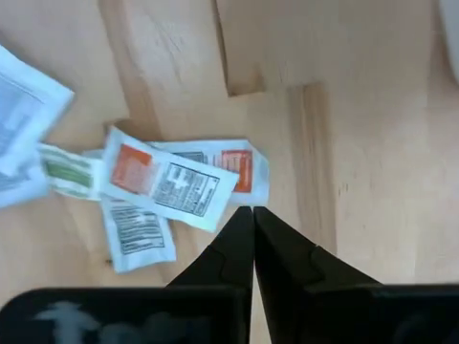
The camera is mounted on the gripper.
- If the orange-printed packet at (181, 189) is dragged toward the greenish strip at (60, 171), which side of the orange-printed packet at (181, 189) leads, right or left?
= left
- In Hebrew reading order, which of the greenish strip or the orange-printed packet at (181, 189) would be read first?
= the orange-printed packet
